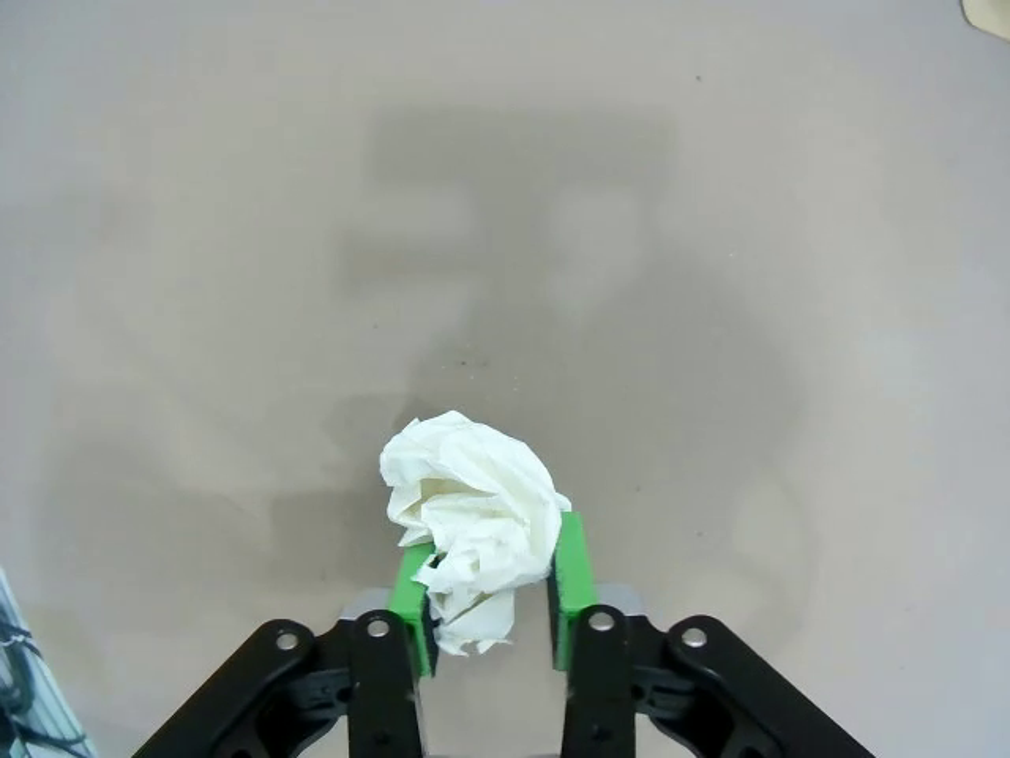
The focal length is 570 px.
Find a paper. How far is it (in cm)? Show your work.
Location: (475, 493)
Endpoints: (442, 416), (514, 598)
Apparent span = sqrt((514 - 442)^2 + (598 - 416)^2) = 196 px
Actual span: about 4.5 cm
Distance = focal length * actual span / apparent span = 570 * 4.5 / 196 = 13.1 cm
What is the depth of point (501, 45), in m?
0.129
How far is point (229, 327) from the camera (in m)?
0.146
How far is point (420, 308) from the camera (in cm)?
14.6
